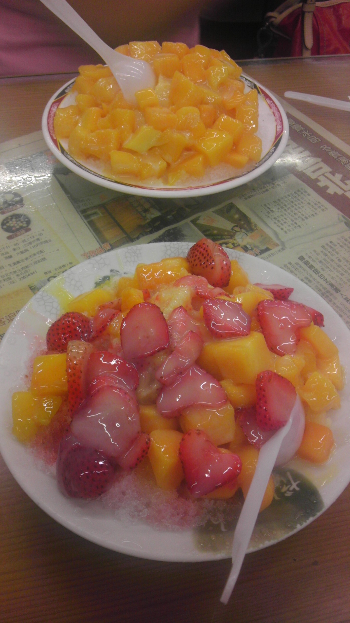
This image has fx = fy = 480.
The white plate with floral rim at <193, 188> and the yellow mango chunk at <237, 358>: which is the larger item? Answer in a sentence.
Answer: The white plate with floral rim wins.
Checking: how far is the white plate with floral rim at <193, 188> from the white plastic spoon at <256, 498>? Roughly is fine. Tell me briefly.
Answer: About 29 centimeters, straight-line.
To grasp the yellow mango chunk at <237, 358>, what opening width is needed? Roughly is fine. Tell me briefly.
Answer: About 3 centimeters across.
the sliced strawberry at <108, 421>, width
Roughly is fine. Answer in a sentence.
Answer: It's about 4 centimeters across.
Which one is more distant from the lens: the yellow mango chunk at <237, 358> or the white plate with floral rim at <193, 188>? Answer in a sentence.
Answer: That would be the white plate with floral rim.
